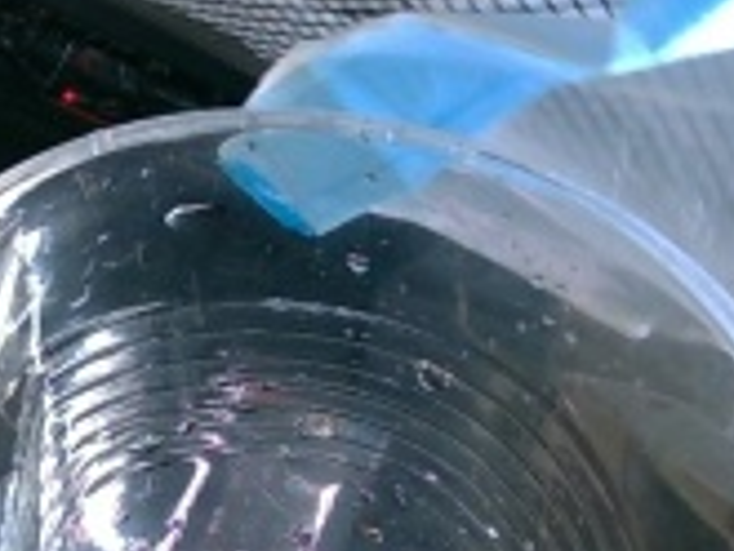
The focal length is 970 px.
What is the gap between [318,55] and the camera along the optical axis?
0.136 m

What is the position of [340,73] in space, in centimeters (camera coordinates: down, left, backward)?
(-2.8, 0.4, -13.9)

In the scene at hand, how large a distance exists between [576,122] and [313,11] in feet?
0.159

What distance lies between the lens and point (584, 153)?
0.474 feet

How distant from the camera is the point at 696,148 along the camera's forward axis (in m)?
0.148

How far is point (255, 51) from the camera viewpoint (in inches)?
7.36

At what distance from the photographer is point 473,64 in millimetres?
108

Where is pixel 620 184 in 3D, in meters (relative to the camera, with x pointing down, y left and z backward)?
(-0.012, -0.035, -0.147)

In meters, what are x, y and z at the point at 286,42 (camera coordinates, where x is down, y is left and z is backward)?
(-0.042, 0.015, -0.179)

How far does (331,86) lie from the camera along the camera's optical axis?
0.135 metres

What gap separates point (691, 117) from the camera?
0.469ft

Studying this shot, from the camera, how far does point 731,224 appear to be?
0.156 metres

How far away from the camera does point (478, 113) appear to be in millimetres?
140
